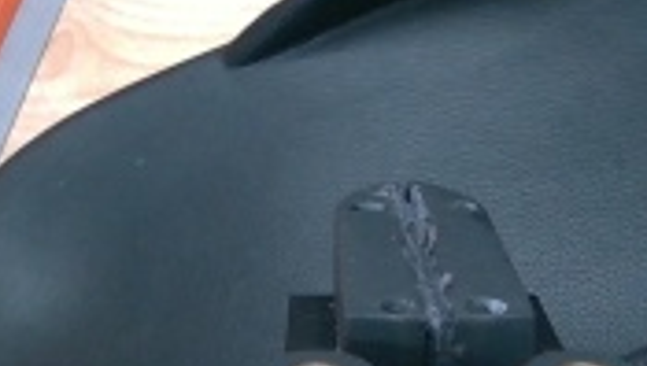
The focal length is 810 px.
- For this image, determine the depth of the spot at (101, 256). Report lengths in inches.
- Seen from the camera, the spot at (101, 256) lies at a depth of 6.2 inches.
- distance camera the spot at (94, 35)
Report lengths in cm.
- The z-distance from the camera to the spot at (94, 35) is 19.6 centimetres.
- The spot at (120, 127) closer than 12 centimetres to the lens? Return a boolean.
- False
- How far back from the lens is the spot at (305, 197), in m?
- Looking through the camera, the spot at (305, 197) is about 0.150 metres away.
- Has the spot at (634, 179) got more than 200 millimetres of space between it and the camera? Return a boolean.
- False
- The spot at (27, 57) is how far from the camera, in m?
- From the viewpoint of this photo, the spot at (27, 57) is 0.192 metres away.
